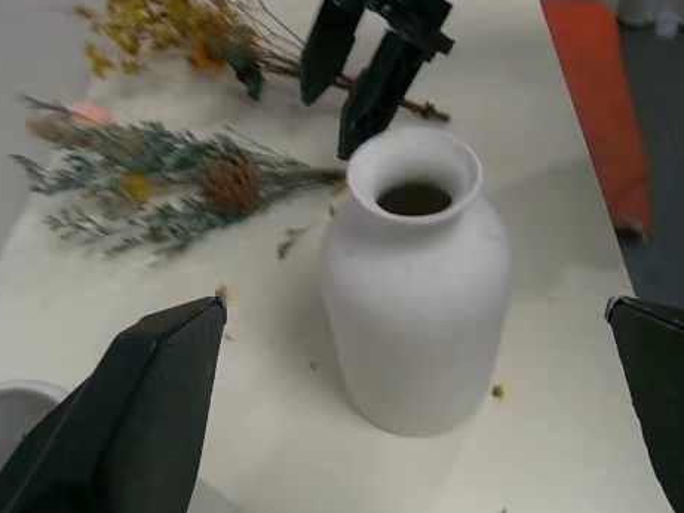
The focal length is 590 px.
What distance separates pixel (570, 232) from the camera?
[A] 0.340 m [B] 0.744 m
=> [A] 0.340 m
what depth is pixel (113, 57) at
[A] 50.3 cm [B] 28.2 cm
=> [A] 50.3 cm
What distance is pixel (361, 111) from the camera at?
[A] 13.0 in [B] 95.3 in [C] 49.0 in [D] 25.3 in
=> [A] 13.0 in
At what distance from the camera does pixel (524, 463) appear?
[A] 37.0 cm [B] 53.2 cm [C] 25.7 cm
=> [C] 25.7 cm
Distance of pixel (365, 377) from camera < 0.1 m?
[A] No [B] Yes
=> [A] No
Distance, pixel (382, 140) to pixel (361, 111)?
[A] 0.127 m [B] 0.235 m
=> [A] 0.127 m
